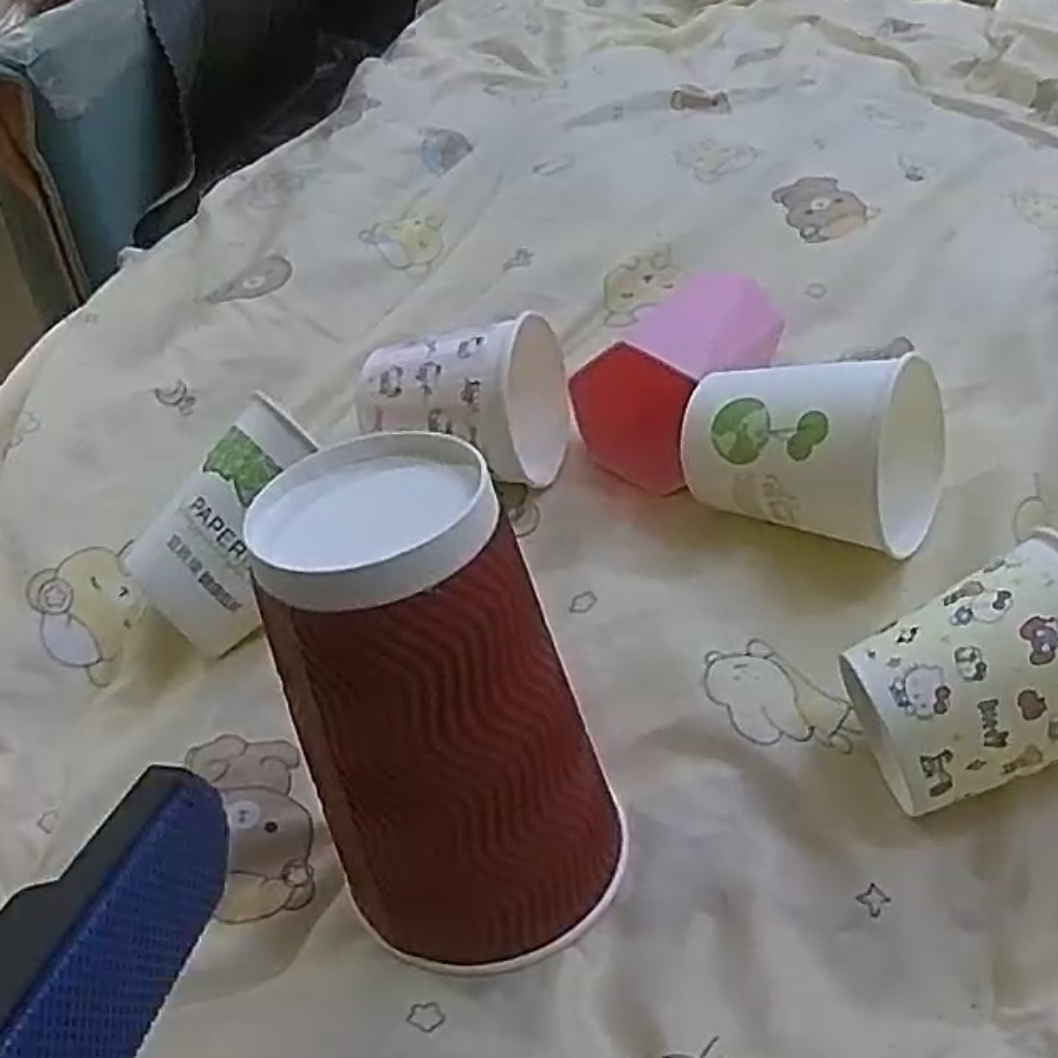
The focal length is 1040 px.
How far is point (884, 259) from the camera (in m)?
0.530
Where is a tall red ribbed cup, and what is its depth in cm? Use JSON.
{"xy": [435, 705], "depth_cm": 22.2}
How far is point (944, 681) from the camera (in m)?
0.265
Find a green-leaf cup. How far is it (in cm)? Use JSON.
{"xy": [810, 445], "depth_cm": 34.6}
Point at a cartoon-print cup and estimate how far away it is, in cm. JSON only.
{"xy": [991, 673], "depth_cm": 26.2}
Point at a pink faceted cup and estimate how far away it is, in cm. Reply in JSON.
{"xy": [668, 374], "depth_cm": 39.0}
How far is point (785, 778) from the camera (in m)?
0.298
